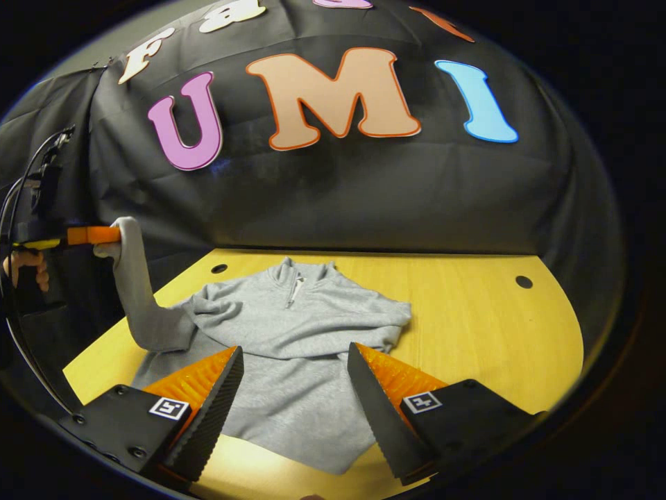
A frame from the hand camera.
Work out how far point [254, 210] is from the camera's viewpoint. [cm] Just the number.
57.5
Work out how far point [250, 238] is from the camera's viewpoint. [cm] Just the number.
62.8
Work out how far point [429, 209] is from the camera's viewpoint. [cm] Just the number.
48.7
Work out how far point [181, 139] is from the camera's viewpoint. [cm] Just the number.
43.9
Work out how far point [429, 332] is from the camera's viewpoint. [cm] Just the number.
33.7
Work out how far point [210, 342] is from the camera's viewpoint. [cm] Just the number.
31.7
